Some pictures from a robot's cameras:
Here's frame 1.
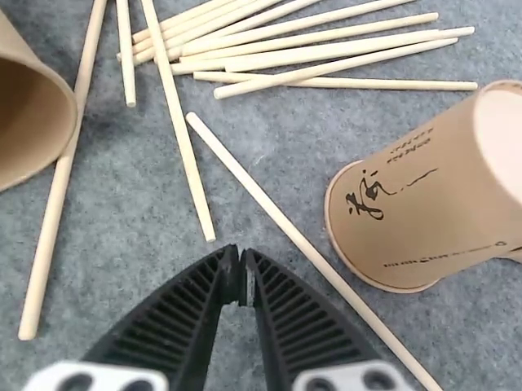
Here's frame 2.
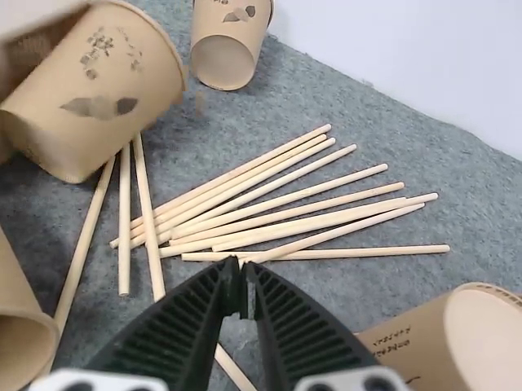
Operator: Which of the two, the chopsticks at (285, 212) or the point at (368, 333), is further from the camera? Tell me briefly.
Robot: The farther one is the chopsticks at (285, 212).
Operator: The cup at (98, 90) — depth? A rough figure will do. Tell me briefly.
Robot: Estimated at 7 in.
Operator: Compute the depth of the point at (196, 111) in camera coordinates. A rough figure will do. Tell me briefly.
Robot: Depth: 11 in.
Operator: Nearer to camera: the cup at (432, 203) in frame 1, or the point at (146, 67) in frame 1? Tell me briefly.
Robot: The cup at (432, 203) in frame 1, by the look of it.
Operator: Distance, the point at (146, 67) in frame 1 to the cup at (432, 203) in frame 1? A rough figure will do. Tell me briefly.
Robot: About 6 in.
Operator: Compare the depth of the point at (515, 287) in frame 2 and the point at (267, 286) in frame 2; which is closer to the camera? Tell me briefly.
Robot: The point at (267, 286) in frame 2 sits closer.
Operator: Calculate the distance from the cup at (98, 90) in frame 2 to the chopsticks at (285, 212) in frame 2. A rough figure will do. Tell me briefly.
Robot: I'd say 5 in.
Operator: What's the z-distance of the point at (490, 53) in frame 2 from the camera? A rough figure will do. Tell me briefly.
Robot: Approximately 14 in.
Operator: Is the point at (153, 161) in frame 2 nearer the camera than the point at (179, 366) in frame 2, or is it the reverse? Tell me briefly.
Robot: It looks like the point at (179, 366) in frame 2 is nearer.
